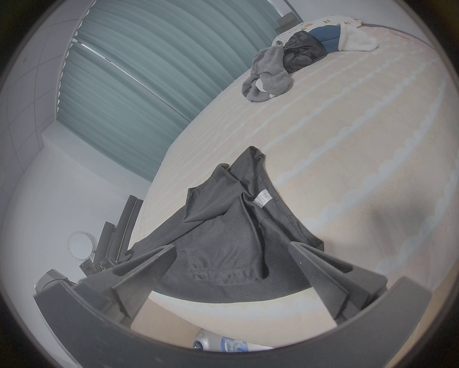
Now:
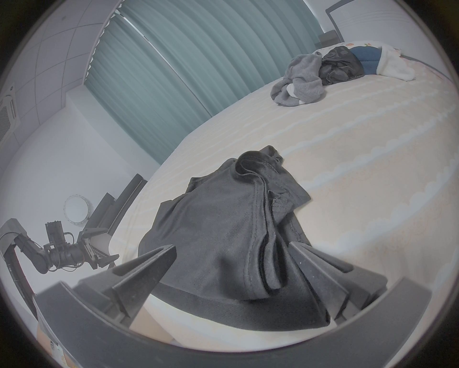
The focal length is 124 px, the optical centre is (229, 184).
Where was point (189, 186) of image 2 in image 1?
[188, 197]
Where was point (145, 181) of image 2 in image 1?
[140, 201]
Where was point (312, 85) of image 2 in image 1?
[279, 78]
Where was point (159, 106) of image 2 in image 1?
[136, 124]
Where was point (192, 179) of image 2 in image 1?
[189, 190]
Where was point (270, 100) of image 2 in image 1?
[243, 98]
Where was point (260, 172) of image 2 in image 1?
[248, 171]
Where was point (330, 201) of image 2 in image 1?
[309, 184]
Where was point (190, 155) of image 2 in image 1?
[179, 166]
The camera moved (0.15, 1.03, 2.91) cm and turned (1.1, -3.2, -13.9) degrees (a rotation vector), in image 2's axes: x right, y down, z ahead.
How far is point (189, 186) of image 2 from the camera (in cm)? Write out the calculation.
In image 1: (188, 197)
Lens distortion: small
Without the rotation = (188, 197) rotated by (-1.1, 3.2, 13.9) degrees = (193, 190)
Shift in x = 193 - 189 = 4 px, too small to triangulate
Depth by eye ≈ 27.2 cm
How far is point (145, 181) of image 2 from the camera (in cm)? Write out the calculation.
In image 1: (140, 201)
Lens distortion: too large to triangulate
Depth by eye ≈ 212.3 cm
